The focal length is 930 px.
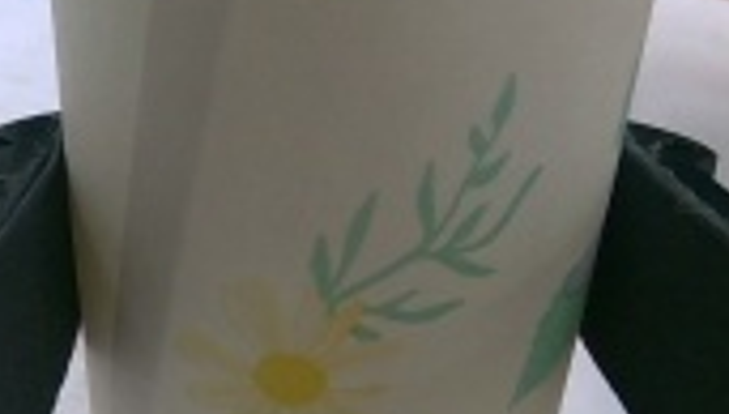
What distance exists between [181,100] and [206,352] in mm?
21

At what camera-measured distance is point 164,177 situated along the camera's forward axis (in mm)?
70

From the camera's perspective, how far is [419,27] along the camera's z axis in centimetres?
6.4

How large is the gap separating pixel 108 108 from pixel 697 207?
4.8 cm

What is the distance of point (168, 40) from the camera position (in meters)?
0.066

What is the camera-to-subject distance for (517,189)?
72 mm

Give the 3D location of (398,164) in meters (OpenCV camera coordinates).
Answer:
(0.002, -0.003, 0.067)

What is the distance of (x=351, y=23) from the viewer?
0.064 metres

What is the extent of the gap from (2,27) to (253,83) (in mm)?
303

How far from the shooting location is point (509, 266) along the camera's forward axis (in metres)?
0.074

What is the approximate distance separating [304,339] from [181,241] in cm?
1.2

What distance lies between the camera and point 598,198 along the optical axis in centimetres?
8.0

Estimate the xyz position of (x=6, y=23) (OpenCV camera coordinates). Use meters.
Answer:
(-0.136, -0.070, 0.336)

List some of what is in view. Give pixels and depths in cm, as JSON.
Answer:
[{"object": "paper cup", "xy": [343, 194], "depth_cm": 6.7}]

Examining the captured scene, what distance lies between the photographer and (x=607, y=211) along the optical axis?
0.089 metres
